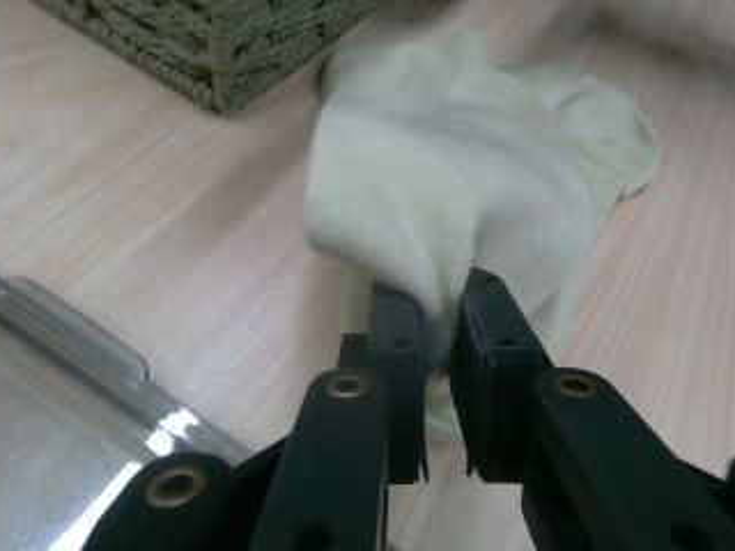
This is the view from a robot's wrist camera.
1. Please determine how far apart pixel (671, 389) and pixel (435, 79) are. I need it in inches. A rough figure will do.
6 in
2. Give me the range from the camera to pixel (517, 409). I need it in inches. A rough figure will do.
3 in
3. How much distance lies between pixel (724, 242) and pixel (517, 409), point to point in inches? A rough figure will do.
7 in
